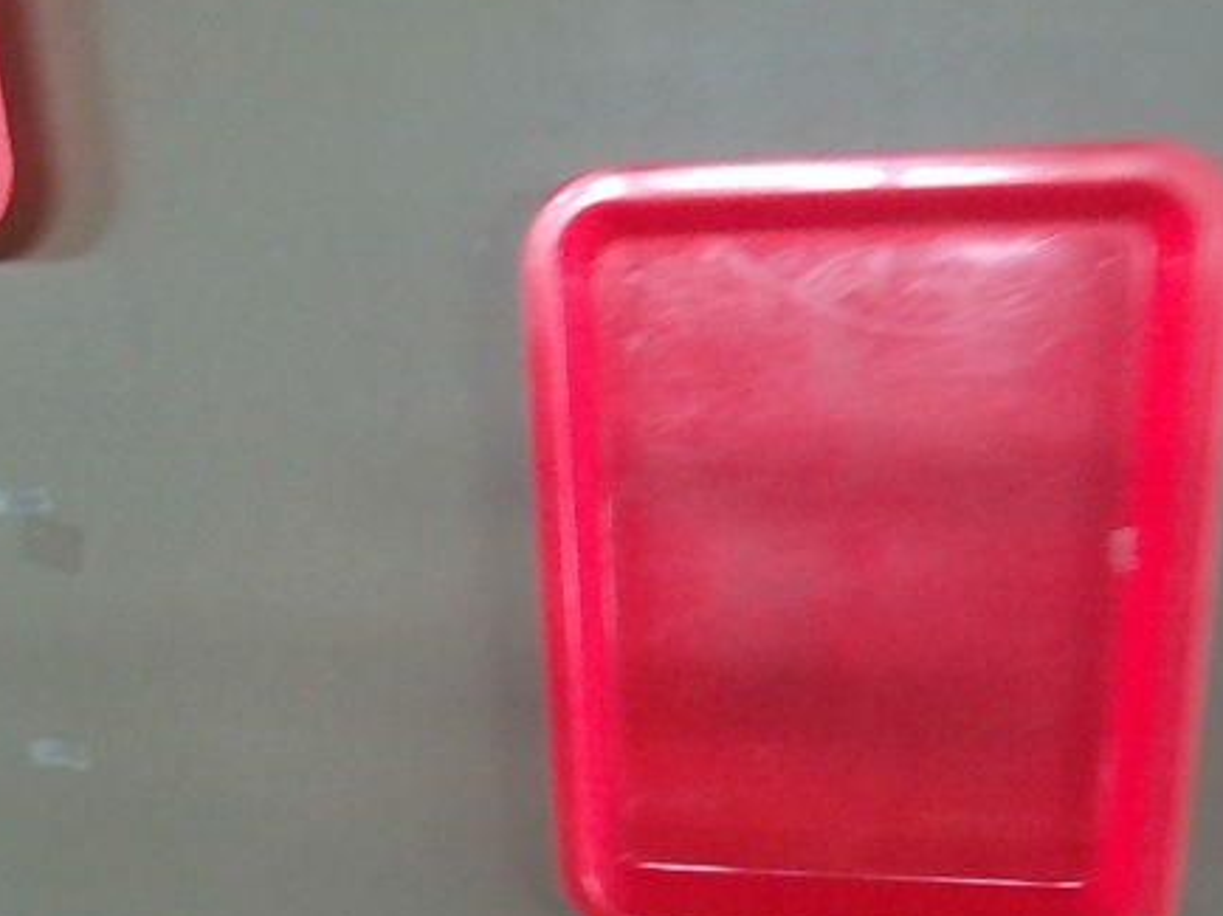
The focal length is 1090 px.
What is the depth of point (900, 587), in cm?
46.9
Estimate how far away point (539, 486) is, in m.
0.454
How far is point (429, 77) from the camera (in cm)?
44.4
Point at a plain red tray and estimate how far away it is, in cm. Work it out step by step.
Pixel: (883, 418)
Edge pixels: (542, 553), (1213, 553)
Apparent size = 1213 - 542 = 671 px
Actual size ≈ 26.8 cm
Distance = focal length · actual size / apparent size = 1090 · 26.8 / 671 = 43.5 cm
